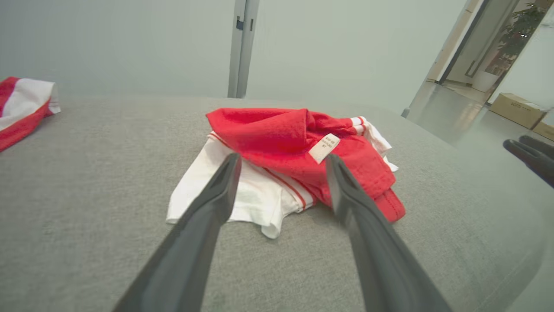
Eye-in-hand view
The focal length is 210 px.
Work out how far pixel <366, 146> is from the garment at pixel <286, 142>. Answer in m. 0.09 metres
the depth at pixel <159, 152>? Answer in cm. 25 centimetres
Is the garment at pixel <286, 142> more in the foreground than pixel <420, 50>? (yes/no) Yes
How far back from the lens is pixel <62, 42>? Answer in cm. 51 centimetres
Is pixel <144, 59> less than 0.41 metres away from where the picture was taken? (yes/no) No
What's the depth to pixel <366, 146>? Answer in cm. 24 centimetres
